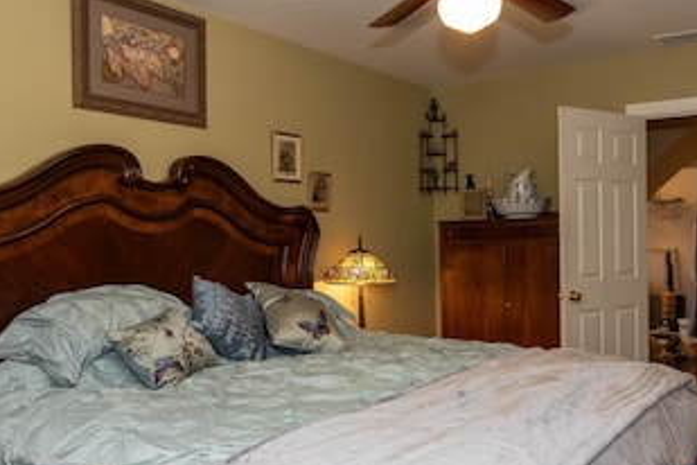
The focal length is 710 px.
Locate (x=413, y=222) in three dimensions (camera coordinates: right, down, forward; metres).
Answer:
(0.50, -0.07, 5.31)

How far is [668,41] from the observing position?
4239 mm

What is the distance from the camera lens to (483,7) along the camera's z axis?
7.22ft

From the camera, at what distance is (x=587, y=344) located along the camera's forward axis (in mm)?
4172

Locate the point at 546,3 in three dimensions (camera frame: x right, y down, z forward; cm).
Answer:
(72, -82, 257)

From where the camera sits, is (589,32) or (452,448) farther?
(589,32)

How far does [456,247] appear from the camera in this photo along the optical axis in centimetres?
488

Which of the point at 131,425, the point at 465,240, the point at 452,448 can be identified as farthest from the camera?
the point at 465,240

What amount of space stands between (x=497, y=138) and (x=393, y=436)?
3846 millimetres

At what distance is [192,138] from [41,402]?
69.5 inches

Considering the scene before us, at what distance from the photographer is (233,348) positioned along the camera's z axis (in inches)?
120

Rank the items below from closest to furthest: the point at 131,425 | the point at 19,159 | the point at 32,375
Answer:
the point at 131,425
the point at 32,375
the point at 19,159

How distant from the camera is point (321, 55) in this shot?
4520mm

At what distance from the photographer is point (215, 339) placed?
10.0 ft

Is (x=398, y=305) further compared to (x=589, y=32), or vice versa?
(x=398, y=305)

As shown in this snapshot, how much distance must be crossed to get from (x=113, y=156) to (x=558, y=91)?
309 centimetres

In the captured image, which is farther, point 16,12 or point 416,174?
point 416,174

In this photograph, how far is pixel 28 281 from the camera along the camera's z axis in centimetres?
285

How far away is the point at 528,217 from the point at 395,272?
1022 millimetres

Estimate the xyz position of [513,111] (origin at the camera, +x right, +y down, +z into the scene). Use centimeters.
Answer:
(120, -87, 515)

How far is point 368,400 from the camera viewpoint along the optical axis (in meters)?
2.20

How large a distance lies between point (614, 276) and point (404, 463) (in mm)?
3224

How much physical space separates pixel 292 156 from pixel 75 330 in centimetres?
196
